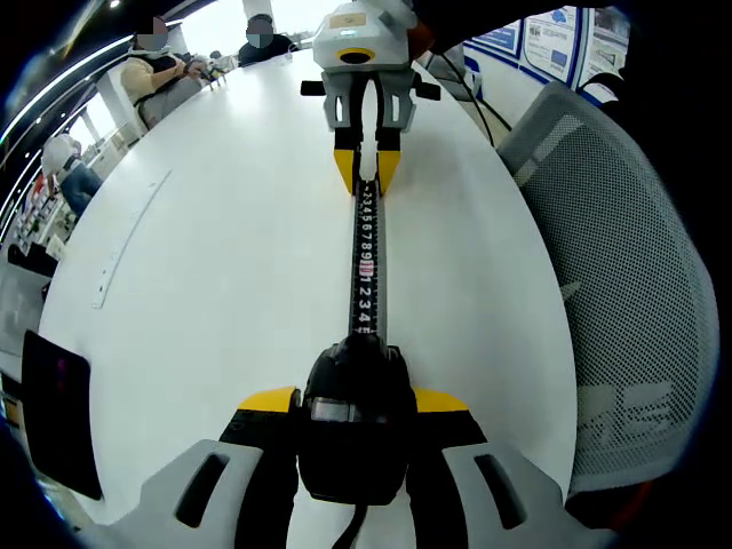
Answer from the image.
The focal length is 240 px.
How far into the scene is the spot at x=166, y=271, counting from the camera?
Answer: 22.5 centimeters.
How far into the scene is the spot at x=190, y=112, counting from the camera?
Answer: 56.7 centimeters.
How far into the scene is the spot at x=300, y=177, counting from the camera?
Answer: 27.4 centimeters.
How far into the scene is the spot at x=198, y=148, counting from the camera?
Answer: 37.4 centimeters.
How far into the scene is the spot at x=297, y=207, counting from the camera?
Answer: 25.0 centimeters.
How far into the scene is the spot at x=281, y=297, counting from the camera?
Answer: 20.2 centimeters.
